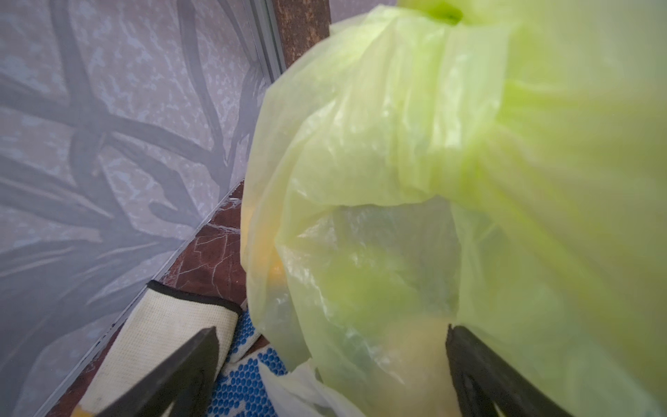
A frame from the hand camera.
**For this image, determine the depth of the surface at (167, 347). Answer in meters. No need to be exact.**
The camera is 0.15 m from the surface at (167, 347).

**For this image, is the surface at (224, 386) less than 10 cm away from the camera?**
nope

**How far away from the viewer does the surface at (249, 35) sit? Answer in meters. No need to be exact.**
The camera is 0.39 m from the surface at (249, 35).

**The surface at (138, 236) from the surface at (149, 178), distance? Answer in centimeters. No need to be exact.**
My estimate is 7 cm.

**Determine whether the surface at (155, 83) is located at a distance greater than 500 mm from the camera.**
nope

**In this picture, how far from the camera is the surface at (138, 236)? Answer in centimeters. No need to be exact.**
About 27 cm.

